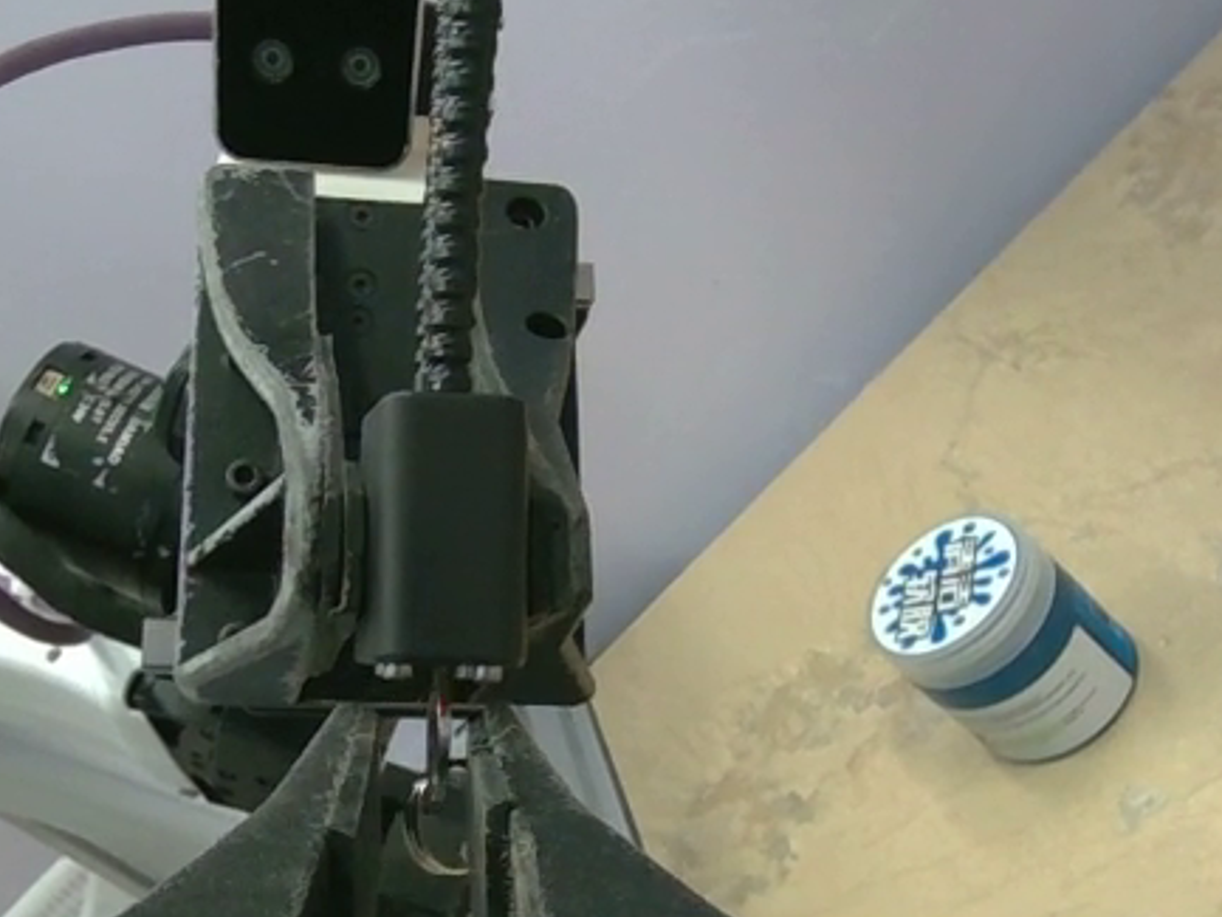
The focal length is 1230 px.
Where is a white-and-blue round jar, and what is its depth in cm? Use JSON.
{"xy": [997, 636], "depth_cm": 40.5}
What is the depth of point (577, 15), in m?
0.623
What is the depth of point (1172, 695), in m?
0.414
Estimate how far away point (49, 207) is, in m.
0.646
